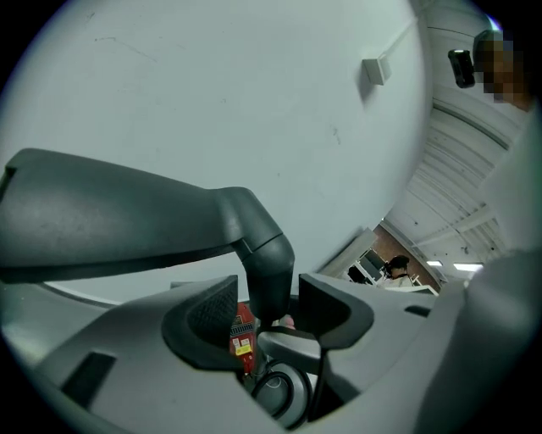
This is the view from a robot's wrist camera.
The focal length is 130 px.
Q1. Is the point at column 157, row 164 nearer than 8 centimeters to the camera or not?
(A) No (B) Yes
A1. A

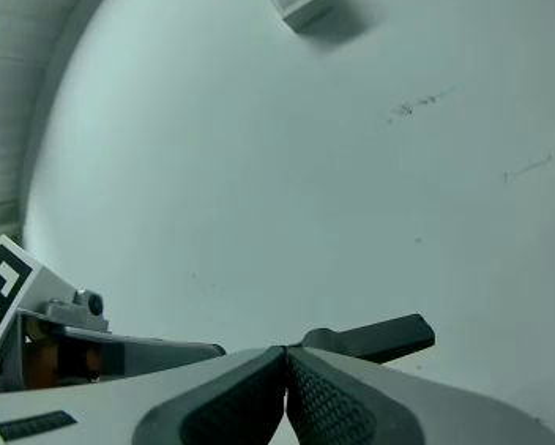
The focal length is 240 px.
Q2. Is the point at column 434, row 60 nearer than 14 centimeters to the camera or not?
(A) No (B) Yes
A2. A

